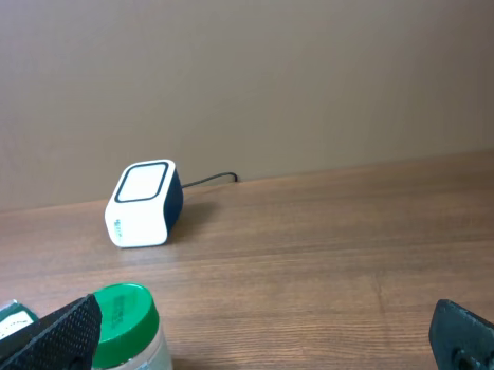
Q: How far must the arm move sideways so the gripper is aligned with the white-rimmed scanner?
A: left: 0.171m
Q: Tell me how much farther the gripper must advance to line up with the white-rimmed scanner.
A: 0.346m
